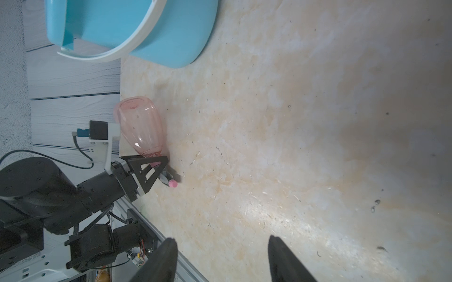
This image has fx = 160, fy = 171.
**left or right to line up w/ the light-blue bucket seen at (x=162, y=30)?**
Left, that's it.

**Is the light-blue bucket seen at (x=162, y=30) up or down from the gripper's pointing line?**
It's up.

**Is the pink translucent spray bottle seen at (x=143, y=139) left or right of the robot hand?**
Confirmed: left.

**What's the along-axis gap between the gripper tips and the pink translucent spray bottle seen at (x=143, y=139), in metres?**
Still 0.23 metres.

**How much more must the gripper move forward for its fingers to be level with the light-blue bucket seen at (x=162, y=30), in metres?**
Close to 0.17 metres.

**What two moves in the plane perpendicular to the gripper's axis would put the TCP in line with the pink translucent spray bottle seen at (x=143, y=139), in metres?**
It's 0.16 metres left and 0.04 metres down.

